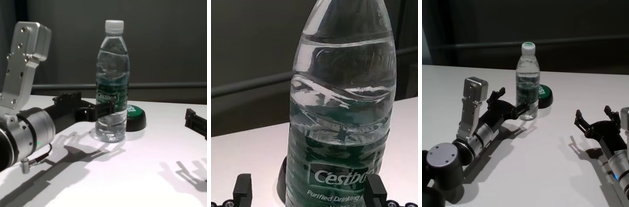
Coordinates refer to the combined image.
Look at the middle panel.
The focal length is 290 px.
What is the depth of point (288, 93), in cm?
104.8
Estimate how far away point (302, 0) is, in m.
0.93
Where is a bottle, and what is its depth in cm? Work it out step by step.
Location: (344, 97)
Edges: (292, 78), (395, 91)
Apparent size = sqrt((395 - 292)**2 + (91 - 78)**2) = 104 px
True size ~ 5.8 cm
Distance from the camera = focal length * true size / apparent size = 290 * 5.8 / 104 = 16.2 cm
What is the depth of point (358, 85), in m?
0.15
